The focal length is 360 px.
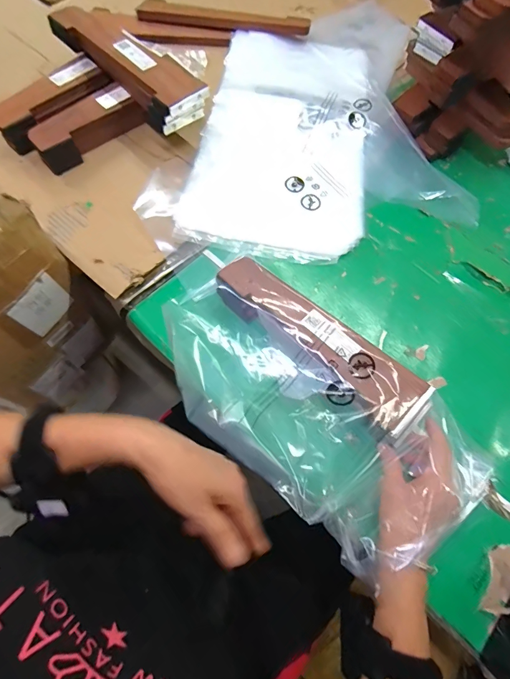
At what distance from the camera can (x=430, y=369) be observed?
502mm

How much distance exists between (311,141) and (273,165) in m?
0.092

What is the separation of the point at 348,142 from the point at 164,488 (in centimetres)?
63.1

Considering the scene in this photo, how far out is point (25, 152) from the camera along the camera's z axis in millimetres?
598

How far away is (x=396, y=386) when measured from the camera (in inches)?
17.11

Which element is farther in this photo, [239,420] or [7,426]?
[239,420]

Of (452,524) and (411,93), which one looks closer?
(452,524)

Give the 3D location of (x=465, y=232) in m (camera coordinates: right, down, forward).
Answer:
(0.341, -0.173, 0.588)

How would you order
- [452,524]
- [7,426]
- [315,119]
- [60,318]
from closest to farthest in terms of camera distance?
[7,426], [452,524], [60,318], [315,119]

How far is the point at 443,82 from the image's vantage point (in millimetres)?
558

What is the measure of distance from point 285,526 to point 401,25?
101.7 cm

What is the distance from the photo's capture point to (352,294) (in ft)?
1.784

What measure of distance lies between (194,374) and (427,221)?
1.485 feet

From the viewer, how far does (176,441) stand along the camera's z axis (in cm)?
31.9

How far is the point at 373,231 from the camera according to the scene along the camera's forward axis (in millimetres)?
584

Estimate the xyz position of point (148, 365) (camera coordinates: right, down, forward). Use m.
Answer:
(-0.323, 0.078, 1.098)

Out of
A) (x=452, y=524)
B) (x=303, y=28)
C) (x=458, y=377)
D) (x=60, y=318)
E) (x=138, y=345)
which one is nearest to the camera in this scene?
(x=452, y=524)

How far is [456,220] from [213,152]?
16.43 inches

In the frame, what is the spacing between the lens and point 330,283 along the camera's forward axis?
1.796ft

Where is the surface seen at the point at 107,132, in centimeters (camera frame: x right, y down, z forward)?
(-24.7, -34.6, 60.8)

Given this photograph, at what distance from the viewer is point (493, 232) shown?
0.595 metres

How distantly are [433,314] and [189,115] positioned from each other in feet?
1.601

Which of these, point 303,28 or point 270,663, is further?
point 303,28
